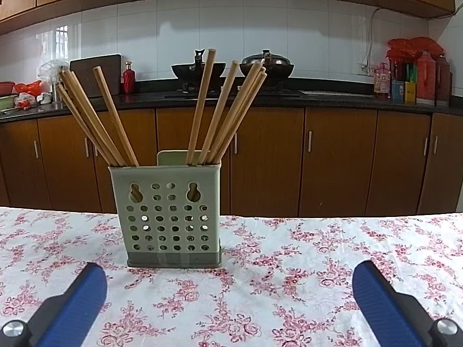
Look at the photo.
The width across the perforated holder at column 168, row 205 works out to 12.7 centimeters.
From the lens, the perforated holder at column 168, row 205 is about 34.9 centimeters away.
